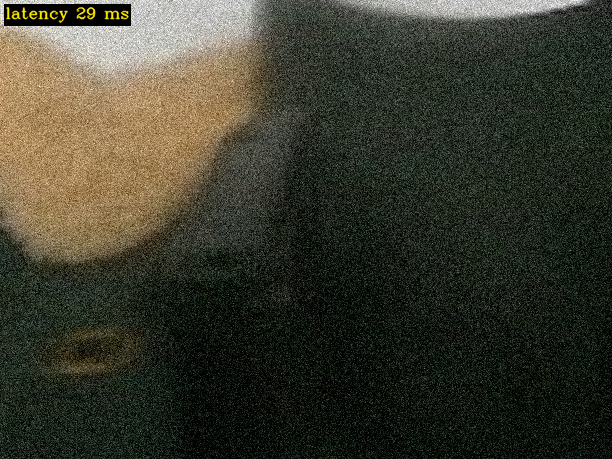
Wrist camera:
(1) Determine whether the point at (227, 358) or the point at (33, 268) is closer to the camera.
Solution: The point at (227, 358)
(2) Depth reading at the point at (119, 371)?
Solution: 7.2 centimeters
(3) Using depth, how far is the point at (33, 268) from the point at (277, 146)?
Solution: 4.1 centimeters
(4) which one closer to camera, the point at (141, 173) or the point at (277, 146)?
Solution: The point at (277, 146)
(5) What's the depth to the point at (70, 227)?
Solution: 12.4 centimeters
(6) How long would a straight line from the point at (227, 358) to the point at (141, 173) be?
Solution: 5.4 centimeters
